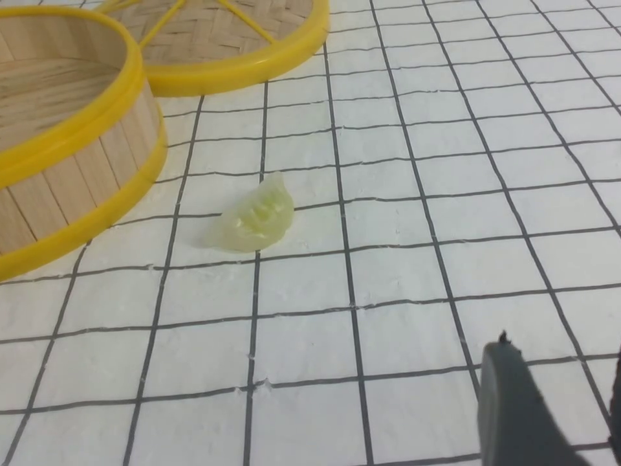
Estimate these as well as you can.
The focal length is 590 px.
Prompt: To reach the steamer at 30,162, which way would the dumpling at 253,217 need to slide across the image, right or left?
Response: left

Prompt: Is the width of the dumpling at 253,217 under 38 mm?
Response: no

